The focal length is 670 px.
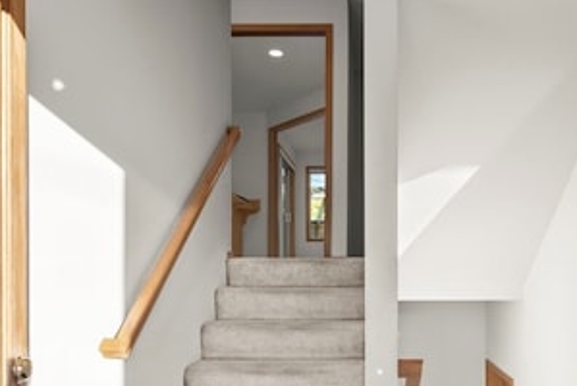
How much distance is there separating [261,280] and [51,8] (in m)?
2.15

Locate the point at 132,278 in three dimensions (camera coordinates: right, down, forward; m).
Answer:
(-0.59, 0.34, 2.63)

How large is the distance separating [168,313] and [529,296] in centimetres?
222

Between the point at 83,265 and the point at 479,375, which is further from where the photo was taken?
the point at 479,375

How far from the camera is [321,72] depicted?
5.86 m

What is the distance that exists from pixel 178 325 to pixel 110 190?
880mm

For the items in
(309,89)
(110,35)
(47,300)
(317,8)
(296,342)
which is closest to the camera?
(47,300)

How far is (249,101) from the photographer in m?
6.46

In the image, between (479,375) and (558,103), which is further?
(479,375)

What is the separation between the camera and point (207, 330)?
3.43 m

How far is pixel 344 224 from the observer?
487 centimetres

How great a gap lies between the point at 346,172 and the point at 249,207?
0.99 m

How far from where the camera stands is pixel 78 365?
6.90 ft

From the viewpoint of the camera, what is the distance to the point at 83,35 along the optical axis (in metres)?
2.33

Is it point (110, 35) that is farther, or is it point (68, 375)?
point (110, 35)

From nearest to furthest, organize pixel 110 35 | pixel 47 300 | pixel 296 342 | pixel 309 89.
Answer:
pixel 47 300 < pixel 110 35 < pixel 296 342 < pixel 309 89

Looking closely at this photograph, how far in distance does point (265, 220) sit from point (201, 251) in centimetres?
280

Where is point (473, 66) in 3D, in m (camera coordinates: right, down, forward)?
(0.77, -0.52, 2.79)

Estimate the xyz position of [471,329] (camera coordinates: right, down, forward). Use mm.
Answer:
(1533, 1135, 5381)

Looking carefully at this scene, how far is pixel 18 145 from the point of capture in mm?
1484

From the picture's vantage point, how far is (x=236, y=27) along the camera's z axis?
15.3 feet

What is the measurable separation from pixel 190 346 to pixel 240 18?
235cm

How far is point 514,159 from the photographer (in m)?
3.19
